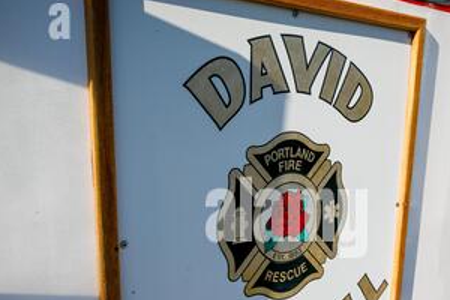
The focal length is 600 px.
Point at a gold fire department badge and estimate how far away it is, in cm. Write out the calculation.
Location: (282, 216)
Opposite edges: (261, 293), (303, 135)
Apparent size = √((303 − 261)² + (293 − 135)²) = 163 px
Actual size ≈ 39.6 cm
Distance = focal length × actual size / apparent size = 600 × 39.6 / 163 = 145.8 cm
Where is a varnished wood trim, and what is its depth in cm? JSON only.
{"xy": [404, 185], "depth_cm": 168.8}
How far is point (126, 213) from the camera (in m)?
1.24
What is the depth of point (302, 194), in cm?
147.7
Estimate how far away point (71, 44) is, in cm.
112.3
